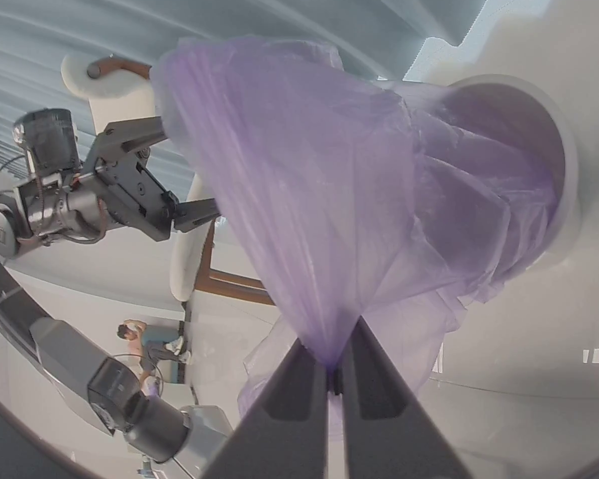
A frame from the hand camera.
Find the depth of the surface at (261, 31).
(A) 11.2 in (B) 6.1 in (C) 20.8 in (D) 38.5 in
C

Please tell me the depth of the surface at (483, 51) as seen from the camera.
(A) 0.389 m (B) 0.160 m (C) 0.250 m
A

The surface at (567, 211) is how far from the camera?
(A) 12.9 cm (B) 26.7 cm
A

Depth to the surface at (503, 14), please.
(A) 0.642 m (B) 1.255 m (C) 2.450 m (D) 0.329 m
D

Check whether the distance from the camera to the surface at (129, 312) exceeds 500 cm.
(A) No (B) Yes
A

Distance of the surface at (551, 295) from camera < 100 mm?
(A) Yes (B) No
B

